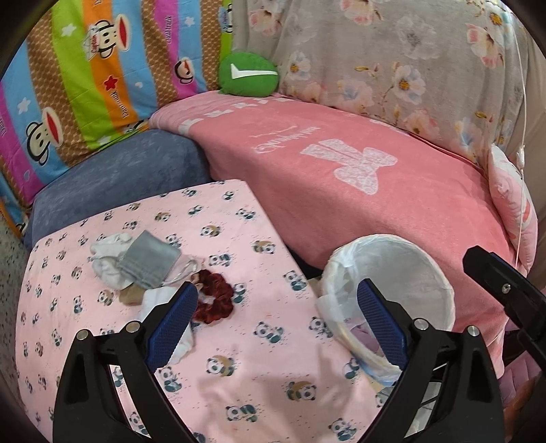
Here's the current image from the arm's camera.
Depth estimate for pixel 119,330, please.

21.1 centimeters

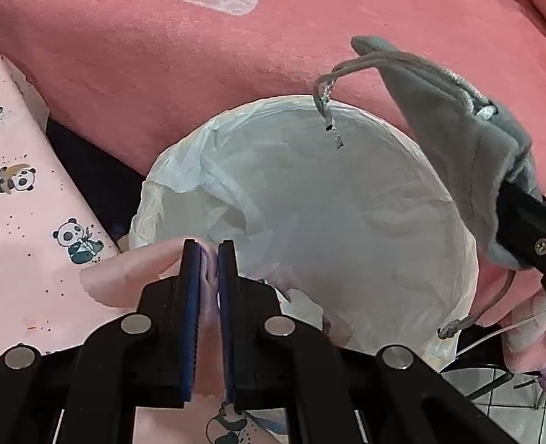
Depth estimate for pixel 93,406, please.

5.7 centimeters

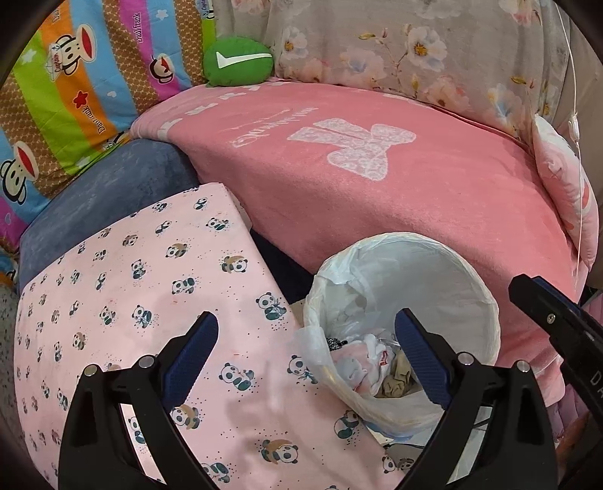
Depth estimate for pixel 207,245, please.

31.4 centimeters

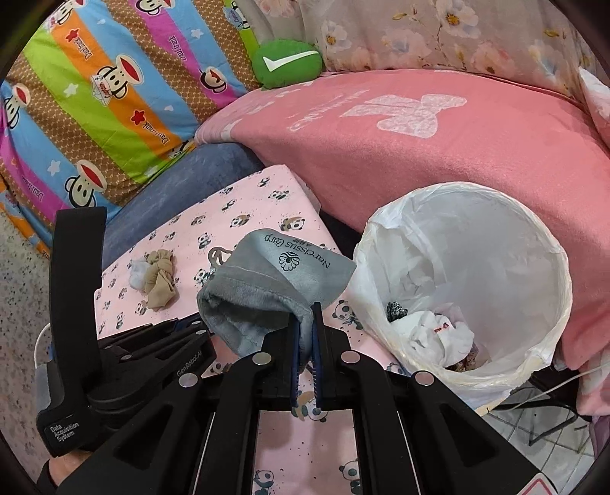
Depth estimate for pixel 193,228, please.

41.1 centimeters

